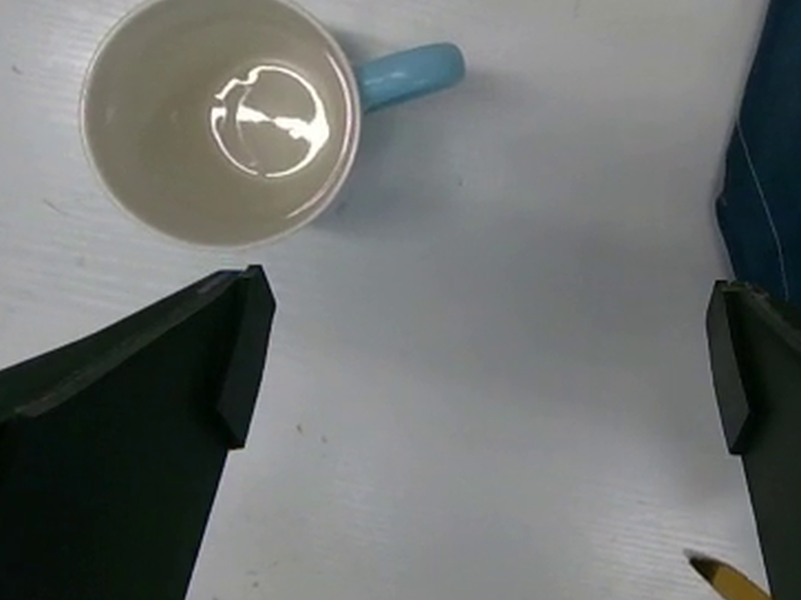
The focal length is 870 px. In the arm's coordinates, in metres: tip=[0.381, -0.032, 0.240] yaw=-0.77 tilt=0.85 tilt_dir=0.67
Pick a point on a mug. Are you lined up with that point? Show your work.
Mug: pixel (226, 104)
Going straight down, the gripper lands at: (425, 218)
Gap right in the picture ≈ -0.081 m
Gap up in the picture ≈ 0.047 m
Picture right, in the arm's axes = (cos(yaw), sin(yaw)) = (cos(-0.77), sin(-0.77)) = (0.718, -0.696)
Picture up, in the arm's axes = (-sin(yaw), cos(yaw)) = (0.696, 0.718)
Move = gap right × picture right + gap up × picture up = -0.081 × (0.718, -0.696) + 0.047 × (0.696, 0.718) = (-0.025, 0.090) m
Target = tip + move = (0.381, -0.032) + (-0.025, 0.090) = (0.356, 0.058) m
Length of the move = √((-0.025)² + 0.090²) = 0.093 m
Lined up (within 0.02 m)? 0.093 ≥ 0.02, so no
